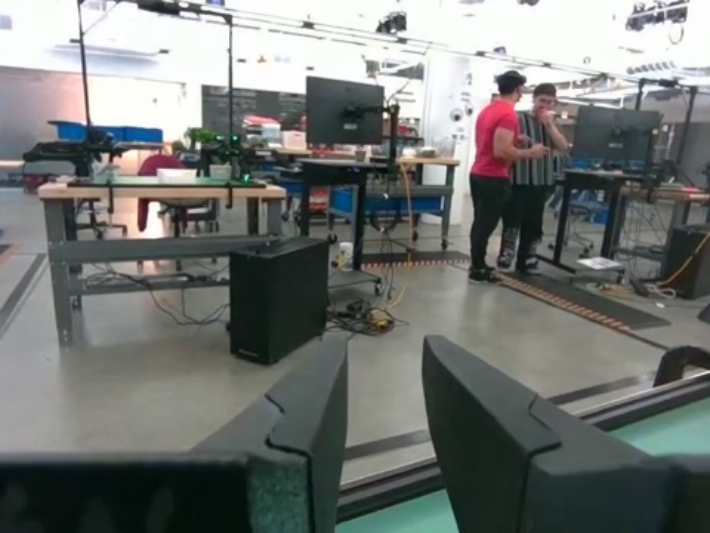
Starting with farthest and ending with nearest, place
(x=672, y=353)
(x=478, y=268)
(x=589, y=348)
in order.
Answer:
(x=478, y=268), (x=589, y=348), (x=672, y=353)

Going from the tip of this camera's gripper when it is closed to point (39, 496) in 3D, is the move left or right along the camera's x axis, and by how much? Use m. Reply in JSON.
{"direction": "left", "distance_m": 0.031}

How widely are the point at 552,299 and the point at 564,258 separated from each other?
36.94 inches

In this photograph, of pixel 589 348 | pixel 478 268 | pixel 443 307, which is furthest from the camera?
pixel 478 268

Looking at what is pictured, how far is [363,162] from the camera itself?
3.068 meters

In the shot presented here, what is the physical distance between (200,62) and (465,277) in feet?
10.264

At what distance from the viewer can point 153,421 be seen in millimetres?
1863

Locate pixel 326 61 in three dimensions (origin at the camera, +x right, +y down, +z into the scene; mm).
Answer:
(-282, -1996, 4675)

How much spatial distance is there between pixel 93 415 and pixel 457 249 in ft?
11.959

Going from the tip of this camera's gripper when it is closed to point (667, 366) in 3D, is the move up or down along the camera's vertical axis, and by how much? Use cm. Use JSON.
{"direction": "down", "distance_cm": 10.7}

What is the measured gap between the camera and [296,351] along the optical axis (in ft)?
8.368

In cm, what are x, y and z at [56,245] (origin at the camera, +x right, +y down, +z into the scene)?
(-145.3, -10.4, 228.7)

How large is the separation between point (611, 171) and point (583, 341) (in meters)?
1.616

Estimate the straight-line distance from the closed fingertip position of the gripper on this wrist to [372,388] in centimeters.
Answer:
217.4

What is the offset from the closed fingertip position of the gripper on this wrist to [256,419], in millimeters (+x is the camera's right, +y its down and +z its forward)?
(-21, 1, -43)

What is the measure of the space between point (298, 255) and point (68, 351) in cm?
127.6

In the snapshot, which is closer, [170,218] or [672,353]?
[672,353]

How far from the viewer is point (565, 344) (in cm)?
280.5

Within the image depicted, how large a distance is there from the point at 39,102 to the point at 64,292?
9.599 feet

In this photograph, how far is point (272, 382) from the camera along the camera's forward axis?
2.207m

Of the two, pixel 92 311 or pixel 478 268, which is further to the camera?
pixel 478 268

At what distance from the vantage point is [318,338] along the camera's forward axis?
2748 mm

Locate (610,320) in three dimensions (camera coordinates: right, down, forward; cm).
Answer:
(169.5, 36.0, 320.5)

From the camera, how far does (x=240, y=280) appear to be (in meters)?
2.340

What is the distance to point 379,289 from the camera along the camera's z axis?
3578 mm

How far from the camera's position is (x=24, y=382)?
208.8 centimetres

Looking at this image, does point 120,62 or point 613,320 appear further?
point 120,62
